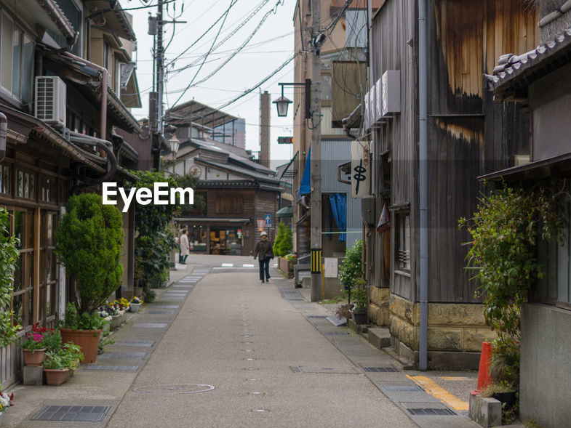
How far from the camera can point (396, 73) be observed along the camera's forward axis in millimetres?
15337

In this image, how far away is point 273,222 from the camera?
2743 inches

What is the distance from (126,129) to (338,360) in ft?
47.8

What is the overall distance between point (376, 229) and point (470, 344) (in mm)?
5021

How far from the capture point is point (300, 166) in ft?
144

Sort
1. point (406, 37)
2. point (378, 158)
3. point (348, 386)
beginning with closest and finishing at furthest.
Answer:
point (348, 386) < point (406, 37) < point (378, 158)

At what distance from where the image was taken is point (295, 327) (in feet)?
67.2

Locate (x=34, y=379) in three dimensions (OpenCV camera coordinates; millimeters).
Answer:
(-3612, 2392, 11797)

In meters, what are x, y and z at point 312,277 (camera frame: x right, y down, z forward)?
(0.88, 2.13, 27.92)

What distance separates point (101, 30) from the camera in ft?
71.1

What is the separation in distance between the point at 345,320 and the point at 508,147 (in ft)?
28.4

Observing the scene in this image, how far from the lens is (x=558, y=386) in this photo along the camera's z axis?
8.52m

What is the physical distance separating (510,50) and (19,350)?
9.05m

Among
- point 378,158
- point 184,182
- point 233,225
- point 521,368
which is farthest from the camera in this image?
point 233,225

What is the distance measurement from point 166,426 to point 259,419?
3.68 ft

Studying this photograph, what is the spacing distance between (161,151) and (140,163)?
4613mm

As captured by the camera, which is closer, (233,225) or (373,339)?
(373,339)

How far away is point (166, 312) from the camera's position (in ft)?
77.0

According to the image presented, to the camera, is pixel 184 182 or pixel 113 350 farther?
pixel 184 182

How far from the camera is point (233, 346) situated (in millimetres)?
16775

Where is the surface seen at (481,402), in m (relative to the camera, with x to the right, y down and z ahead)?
(2.22, 2.14, 9.71)

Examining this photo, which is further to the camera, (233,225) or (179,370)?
(233,225)

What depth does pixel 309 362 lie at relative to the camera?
14.8 metres
